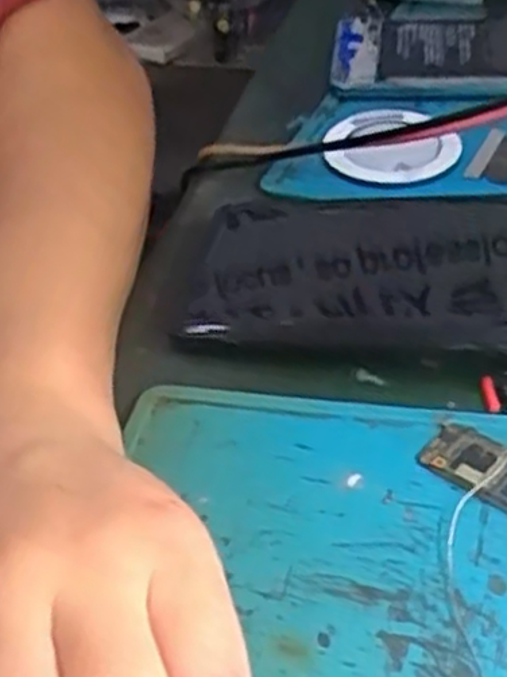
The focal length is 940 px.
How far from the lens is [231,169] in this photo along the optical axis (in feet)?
1.318

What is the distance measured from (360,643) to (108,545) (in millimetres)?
76

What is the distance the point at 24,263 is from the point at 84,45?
0.122m

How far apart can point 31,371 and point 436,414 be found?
0.119 metres

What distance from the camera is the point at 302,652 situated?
22.5cm

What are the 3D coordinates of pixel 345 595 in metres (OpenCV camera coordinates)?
(0.024, 0.067, 0.238)

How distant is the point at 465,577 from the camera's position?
0.780 feet

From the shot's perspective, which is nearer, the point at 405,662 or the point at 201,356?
the point at 405,662

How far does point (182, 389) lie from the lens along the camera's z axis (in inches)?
12.03

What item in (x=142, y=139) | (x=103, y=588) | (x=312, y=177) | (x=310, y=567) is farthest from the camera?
(x=312, y=177)

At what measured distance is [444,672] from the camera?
0.709ft

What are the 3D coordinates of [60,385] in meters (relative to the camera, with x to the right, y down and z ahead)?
(-0.050, 0.013, 0.251)

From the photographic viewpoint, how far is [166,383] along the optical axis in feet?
1.010

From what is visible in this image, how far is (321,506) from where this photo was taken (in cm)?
26.3

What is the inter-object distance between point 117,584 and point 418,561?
9.6 cm

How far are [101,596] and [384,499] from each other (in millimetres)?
109

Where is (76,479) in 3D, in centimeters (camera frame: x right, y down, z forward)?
(-3.9, 3.1, 20.8)

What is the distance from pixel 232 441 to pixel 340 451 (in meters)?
0.033

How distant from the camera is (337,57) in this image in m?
0.475

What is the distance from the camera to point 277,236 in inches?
14.32

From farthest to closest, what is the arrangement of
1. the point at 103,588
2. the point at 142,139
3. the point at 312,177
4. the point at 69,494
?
the point at 312,177, the point at 142,139, the point at 69,494, the point at 103,588

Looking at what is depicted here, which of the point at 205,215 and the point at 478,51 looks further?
the point at 478,51
